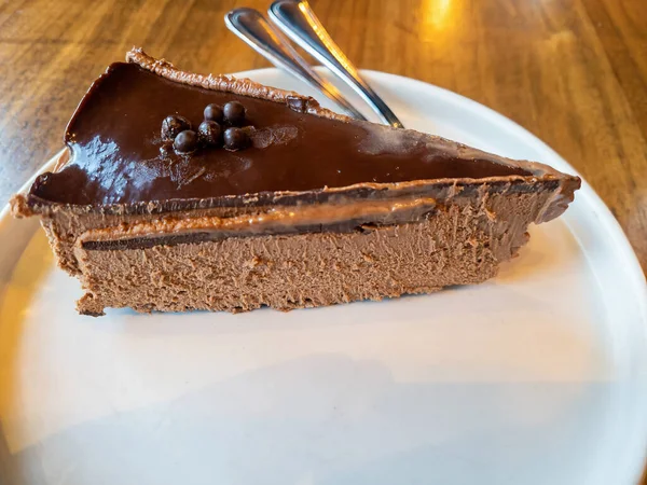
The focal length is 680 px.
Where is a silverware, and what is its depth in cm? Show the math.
Pixel: (281, 53)
Edges: (231, 11), (365, 119)
Apparent size = √((365 - 231)² + (119 - 11)²) = 172 px
True size ≈ 5.6 cm
Distance = focal length × true size / apparent size = 680 × 5.6 / 172 = 22.1 cm
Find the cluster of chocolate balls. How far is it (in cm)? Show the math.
Pixel: (208, 129)
Edges: (162, 136), (244, 123)
Apparent size = √((244 - 162)² + (136 - 123)²) = 83 px
True size ≈ 1.9 cm
Distance = focal length × true size / apparent size = 680 × 1.9 / 83 = 15.6 cm
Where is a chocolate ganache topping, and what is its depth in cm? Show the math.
Pixel: (220, 170)
Edges: (65, 140), (531, 175)
Apparent size = √((531 - 65)² + (175 - 140)²) = 467 px
True size ≈ 10.9 cm
Distance = focal length × true size / apparent size = 680 × 10.9 / 467 = 15.9 cm
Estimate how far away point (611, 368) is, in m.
0.160
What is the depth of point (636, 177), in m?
0.208
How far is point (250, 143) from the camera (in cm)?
16.0
